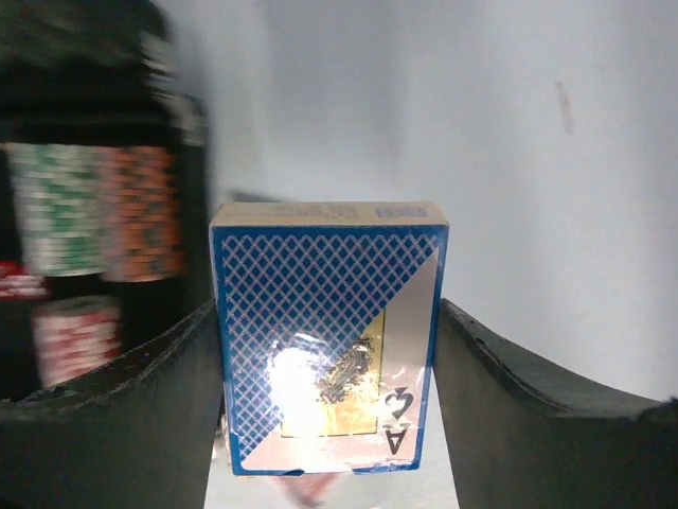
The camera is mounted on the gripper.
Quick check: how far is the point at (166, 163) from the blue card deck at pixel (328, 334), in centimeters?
Roughly 13.9 cm

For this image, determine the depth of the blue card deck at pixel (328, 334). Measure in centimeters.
Roughly 13.2 cm

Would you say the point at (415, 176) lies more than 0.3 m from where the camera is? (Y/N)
N

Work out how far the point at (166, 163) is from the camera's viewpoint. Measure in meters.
Roughly 0.222 m

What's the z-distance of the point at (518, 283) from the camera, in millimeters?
Roughly 242 mm

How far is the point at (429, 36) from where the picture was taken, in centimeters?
Roughly 22.5 cm

